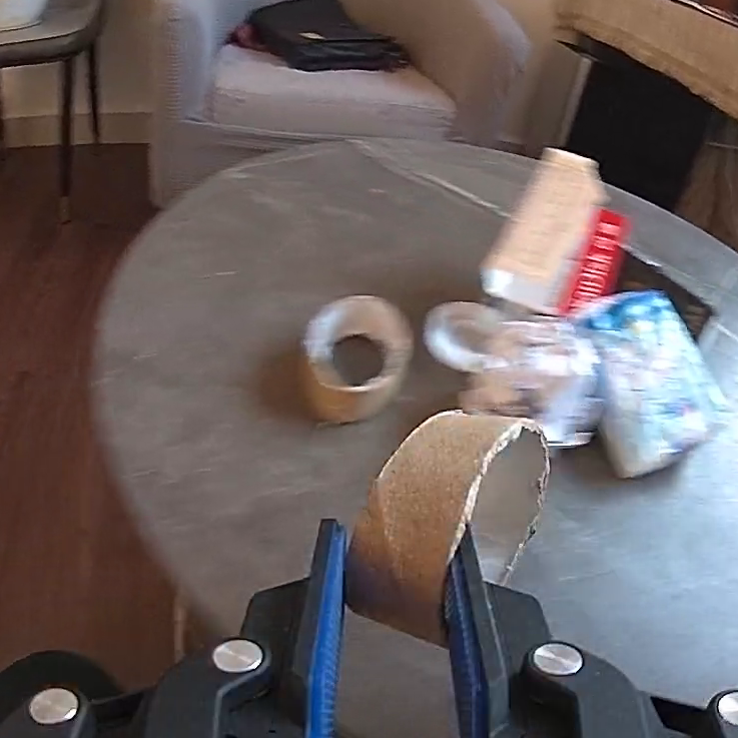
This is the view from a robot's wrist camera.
The cardboard tape roll at (361, 314) is approximately 43 mm in width.
